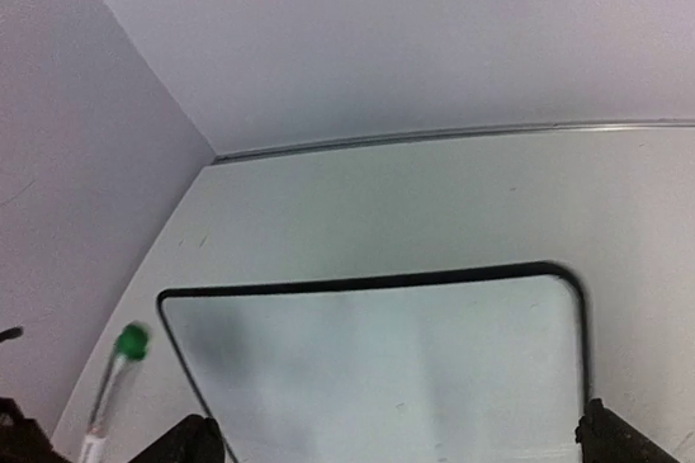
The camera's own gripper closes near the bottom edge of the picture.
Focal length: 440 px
* **hand lateral shift for the green cap at pixel (133,340):** left 8 cm
* **the green cap at pixel (133,340) distance along gripper axis:** 2 cm
